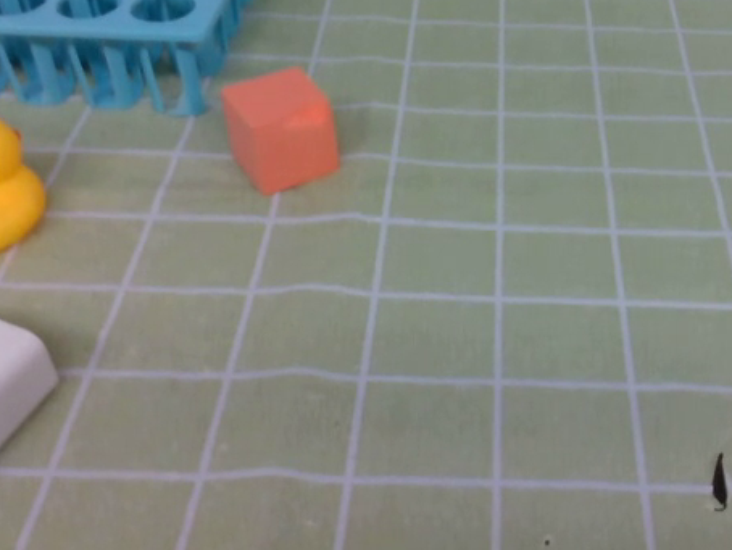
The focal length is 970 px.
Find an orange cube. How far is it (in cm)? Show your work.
Pixel: (279, 118)
Edge pixels: (266, 74), (297, 184)
Size in pixels = √((297 − 266)² + (184 − 74)²) = 114 px
True size ≈ 4.8 cm
Depth = focal length × true size ÷ size in pixels = 970 × 4.8 ÷ 114 = 40.8 cm
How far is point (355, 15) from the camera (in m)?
0.51
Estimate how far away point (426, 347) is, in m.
0.35
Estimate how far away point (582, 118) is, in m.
0.46
